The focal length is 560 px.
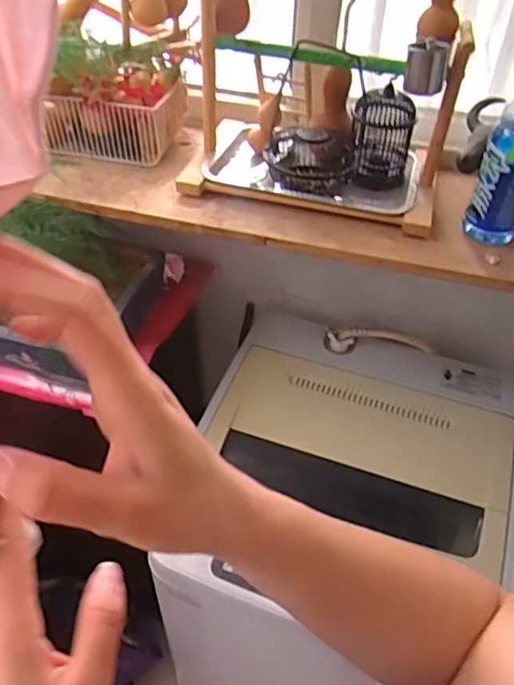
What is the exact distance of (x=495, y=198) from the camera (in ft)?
2.23

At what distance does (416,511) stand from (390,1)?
2.564 feet

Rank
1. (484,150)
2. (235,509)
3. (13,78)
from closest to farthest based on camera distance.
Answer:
(235,509), (13,78), (484,150)

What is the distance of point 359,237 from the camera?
0.74m

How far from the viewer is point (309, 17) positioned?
0.79 meters

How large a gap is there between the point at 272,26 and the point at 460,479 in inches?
30.52

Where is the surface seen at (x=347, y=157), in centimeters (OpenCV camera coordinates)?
(13.3, -27.0, 81.6)

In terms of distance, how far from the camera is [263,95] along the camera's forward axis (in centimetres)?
82.9

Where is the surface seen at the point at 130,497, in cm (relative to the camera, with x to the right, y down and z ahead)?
(-4.8, 5.9, 21.4)

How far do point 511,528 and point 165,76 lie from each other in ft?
2.66

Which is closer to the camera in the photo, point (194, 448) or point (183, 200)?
point (194, 448)

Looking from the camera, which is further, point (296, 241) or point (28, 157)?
point (296, 241)

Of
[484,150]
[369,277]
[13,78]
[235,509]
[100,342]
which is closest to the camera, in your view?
[100,342]

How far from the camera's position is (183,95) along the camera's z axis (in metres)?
0.91

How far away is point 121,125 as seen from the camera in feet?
2.69

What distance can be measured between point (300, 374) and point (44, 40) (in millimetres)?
708

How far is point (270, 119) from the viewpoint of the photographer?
81.0 centimetres

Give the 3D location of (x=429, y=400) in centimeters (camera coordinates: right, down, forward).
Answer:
(28.0, 9.4, 89.9)

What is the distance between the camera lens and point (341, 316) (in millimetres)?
1052

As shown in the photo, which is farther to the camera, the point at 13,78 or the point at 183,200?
the point at 183,200

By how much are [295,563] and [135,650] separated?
117.4 centimetres

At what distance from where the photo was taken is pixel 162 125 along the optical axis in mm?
846

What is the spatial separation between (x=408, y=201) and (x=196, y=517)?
0.63m
